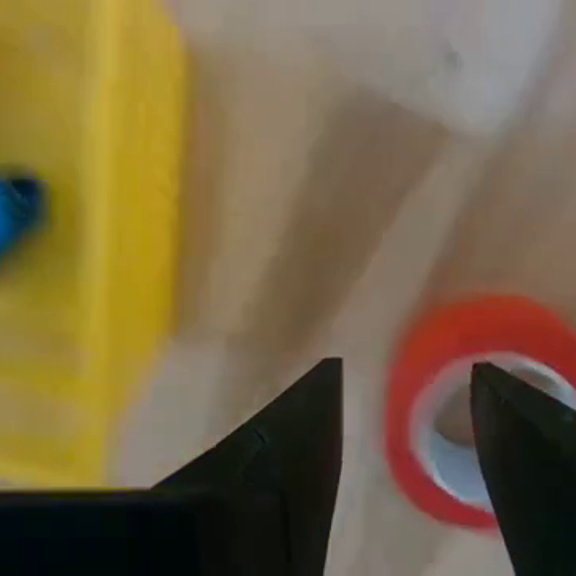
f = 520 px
In the approach direction, what's the distance between the fingertips and the red tape roll near column 496, row 328? Measure in inches. No need to be exact.
1 inch
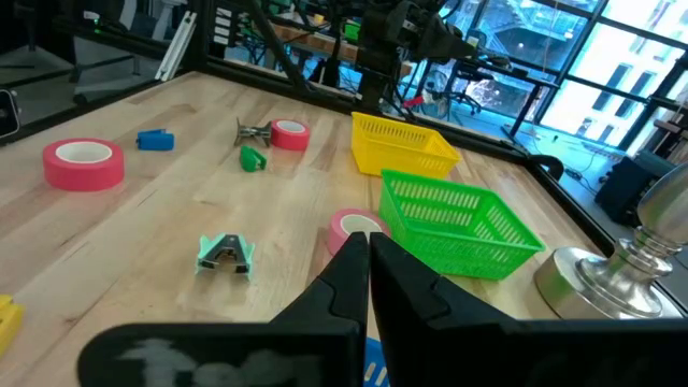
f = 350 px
In the approach direction, what's the distance between the fingertips and the pink tape roll near column 352, row 220? Measure in inches. No need to be exact.
9 inches
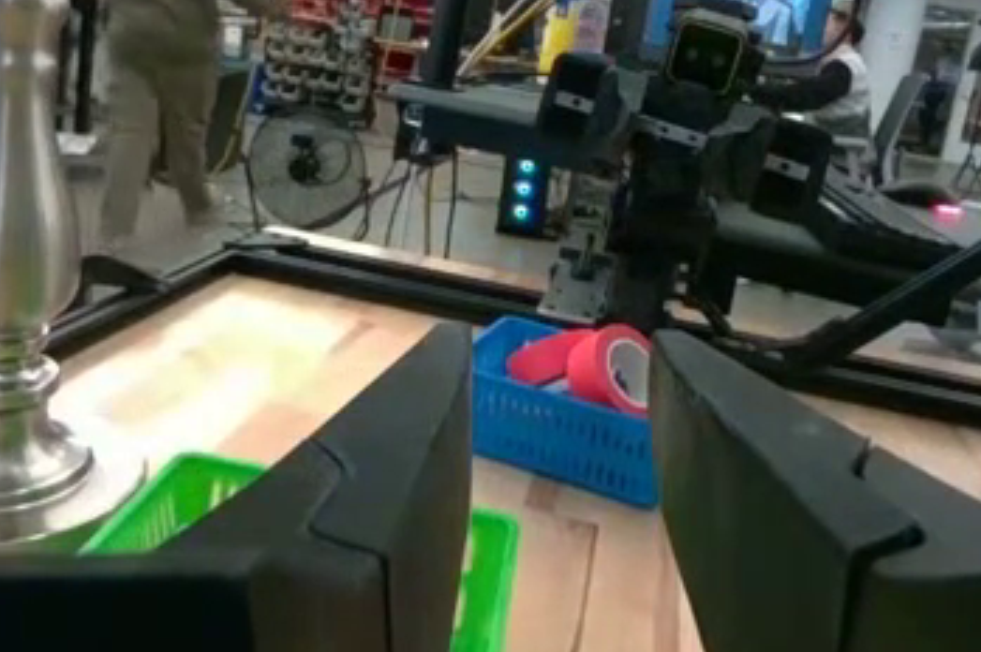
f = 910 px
In the approach direction, what's the distance between the fingertips and the green basket near column 200, row 479? Measure in inches. No need to be exact.
8 inches
